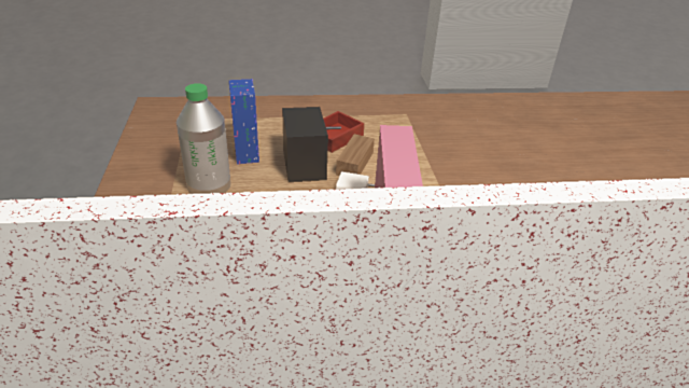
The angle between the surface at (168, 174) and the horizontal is 0°.
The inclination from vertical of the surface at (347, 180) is 89°.
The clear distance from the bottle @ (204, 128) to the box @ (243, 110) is 37 mm.
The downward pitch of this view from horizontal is 36°.
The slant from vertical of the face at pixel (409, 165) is 90°.
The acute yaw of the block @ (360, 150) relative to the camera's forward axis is 18°.
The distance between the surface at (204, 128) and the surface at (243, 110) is 106 mm.
